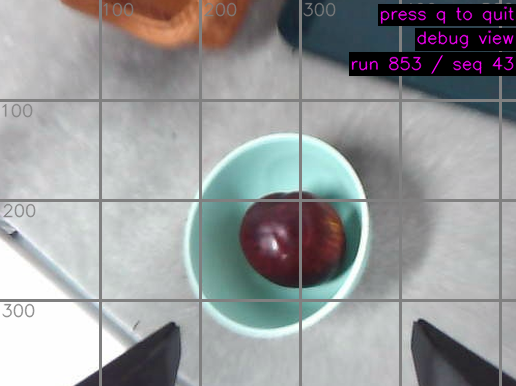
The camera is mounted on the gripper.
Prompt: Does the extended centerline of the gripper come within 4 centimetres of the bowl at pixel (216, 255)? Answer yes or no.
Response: No

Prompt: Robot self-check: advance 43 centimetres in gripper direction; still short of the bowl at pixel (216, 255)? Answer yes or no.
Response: No

